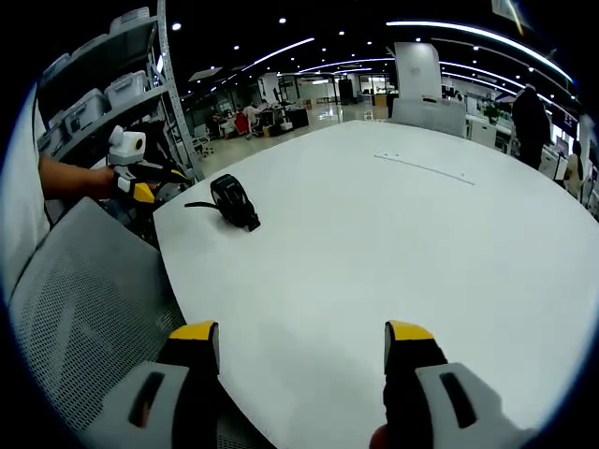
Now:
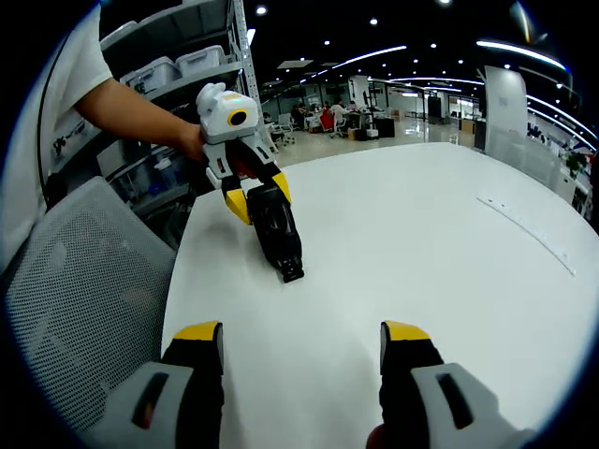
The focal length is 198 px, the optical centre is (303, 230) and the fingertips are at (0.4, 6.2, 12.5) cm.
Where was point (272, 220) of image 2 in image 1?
[233, 193]
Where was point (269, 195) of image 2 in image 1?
[227, 181]
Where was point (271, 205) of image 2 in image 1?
[232, 186]
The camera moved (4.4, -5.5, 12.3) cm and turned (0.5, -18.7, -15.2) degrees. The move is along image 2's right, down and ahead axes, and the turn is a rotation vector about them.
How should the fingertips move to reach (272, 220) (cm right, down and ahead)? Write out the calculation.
Match in image 1: (233, 193)
Lens distortion: too large to triangulate
Estimated depth ≈ 20.7 cm
Right of the camera = (x − centre x) × depth ÷ focal length = (272 − 303) × 20.7 ÷ 198 = -3.2 cm
Down from the camera = (y − centre y) × depth ÷ focal length = (220 − 230) × 20.7 ÷ 198 = -1.0 cm
Offset = (right, down, depth) − fingertips = (-3.2, -1.0, 20.7) − (0.4, 6.2, 12.5) = (-3.6, -7.2, 8.2) cm
Between the fingers? no
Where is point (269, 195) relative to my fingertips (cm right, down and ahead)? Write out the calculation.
Match in image 1: (227, 181)
Lens distortion: too large to triangulate
Estimated depth ≈ 21.0 cm
Right of the camera = (x − centre x) × depth ÷ focal length = (269 − 303) × 21.0 ÷ 198 = -3.6 cm
Down from the camera = (y − centre y) × depth ÷ focal length = (195 − 230) × 21.0 ÷ 198 = -3.7 cm
Offset = (right, down, depth) − fingertips = (-3.6, -3.7, 21.0) − (0.4, 6.2, 12.5) = (-4.0, -9.9, 8.5) cm
Between the fingers? no
